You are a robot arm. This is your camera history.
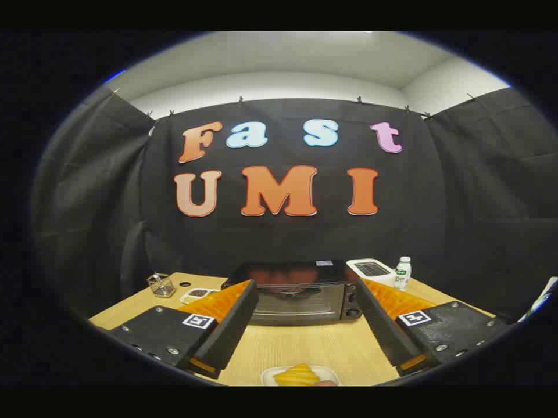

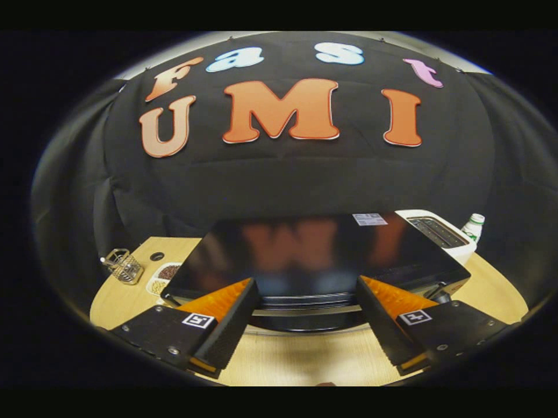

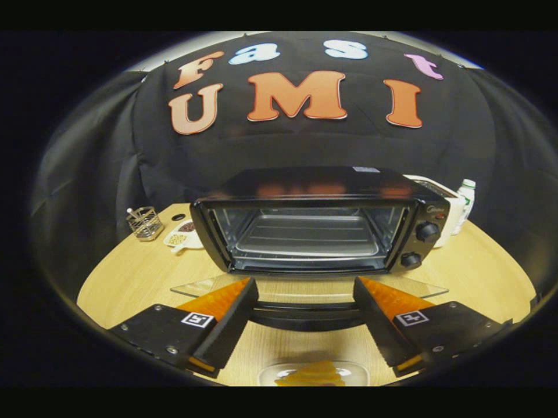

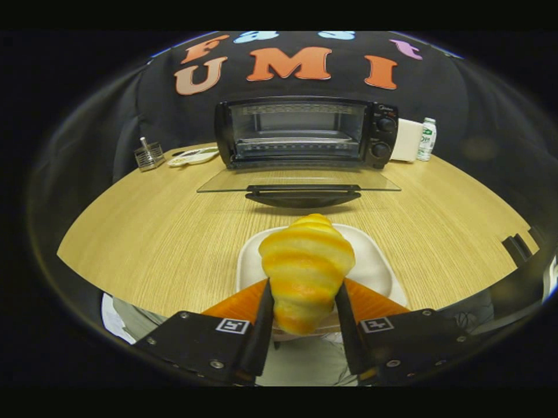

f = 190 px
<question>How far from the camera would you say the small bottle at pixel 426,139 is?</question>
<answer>around 390 mm</answer>
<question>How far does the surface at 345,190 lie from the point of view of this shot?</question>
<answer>around 233 mm</answer>
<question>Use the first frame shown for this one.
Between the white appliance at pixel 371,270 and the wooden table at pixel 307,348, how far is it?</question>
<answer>around 354 mm</answer>
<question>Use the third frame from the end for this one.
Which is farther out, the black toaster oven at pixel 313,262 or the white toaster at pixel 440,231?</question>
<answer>the white toaster</answer>
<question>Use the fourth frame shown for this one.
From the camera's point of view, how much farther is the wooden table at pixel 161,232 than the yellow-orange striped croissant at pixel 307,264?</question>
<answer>around 121 mm</answer>
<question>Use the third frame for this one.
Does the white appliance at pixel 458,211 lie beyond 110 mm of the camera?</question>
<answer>yep</answer>
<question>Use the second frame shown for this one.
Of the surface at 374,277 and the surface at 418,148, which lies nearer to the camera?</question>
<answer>the surface at 374,277</answer>
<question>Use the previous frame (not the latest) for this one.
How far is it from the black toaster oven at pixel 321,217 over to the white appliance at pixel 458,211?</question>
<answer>around 301 mm</answer>
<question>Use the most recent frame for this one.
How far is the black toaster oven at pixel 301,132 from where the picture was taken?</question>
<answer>around 456 mm</answer>
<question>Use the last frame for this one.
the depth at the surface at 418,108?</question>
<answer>around 583 mm</answer>
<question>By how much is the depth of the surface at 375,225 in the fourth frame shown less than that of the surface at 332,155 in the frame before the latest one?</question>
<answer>433 mm</answer>
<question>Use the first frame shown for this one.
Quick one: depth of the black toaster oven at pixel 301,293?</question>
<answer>around 412 mm</answer>
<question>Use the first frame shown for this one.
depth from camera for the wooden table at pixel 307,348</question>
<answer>around 325 mm</answer>
